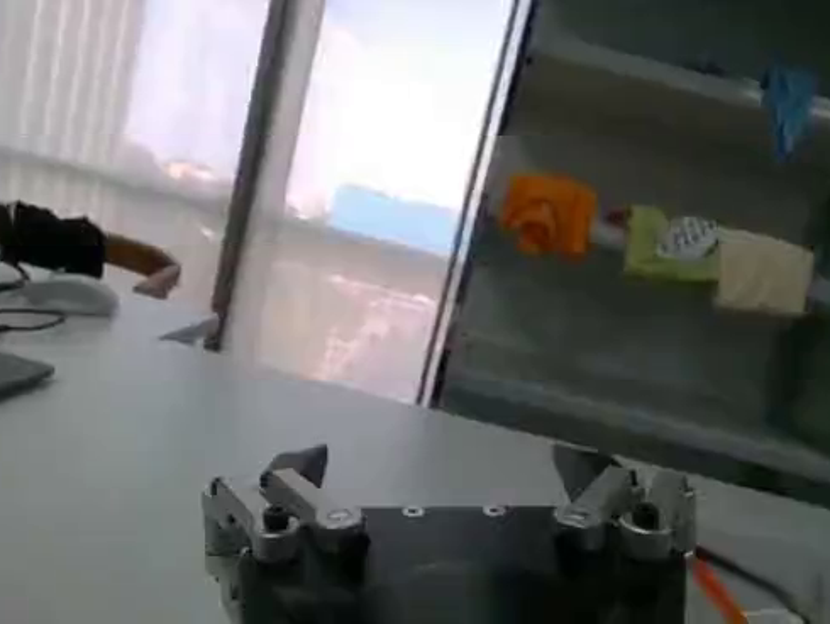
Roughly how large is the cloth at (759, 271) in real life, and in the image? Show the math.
Actual size ≈ 19.5 cm
Opposite edges: (720, 268), (811, 277)
Size in the image = √((811 - 720)² + (277 - 268)²) = 91 px
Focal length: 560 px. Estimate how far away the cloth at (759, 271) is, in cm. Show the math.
Distance from the camera = focal length · actual size / size in the image = 560 · 19.5 / 91 = 120.0 cm
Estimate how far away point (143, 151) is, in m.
1.797
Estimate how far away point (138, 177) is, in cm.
180.8
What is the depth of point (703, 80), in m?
1.149
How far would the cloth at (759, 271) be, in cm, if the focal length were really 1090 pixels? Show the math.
Distance from the camera = focal length · actual size / size in the image = 1090 · 19.5 / 91 = 233.6 cm
